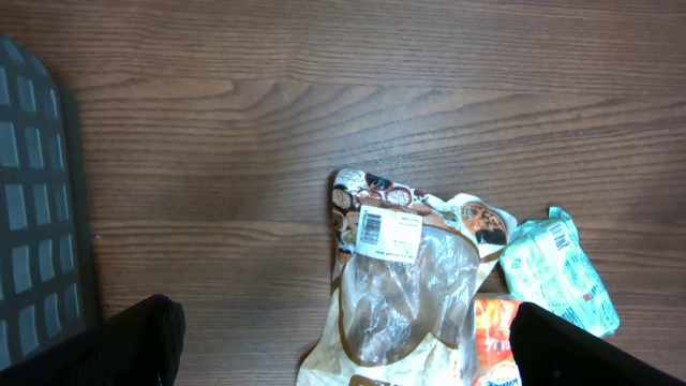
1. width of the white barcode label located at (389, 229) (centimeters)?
4.8 cm
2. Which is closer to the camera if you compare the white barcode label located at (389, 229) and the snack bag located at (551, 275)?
the white barcode label
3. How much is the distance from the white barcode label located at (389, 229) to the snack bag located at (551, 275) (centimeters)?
16.5 cm
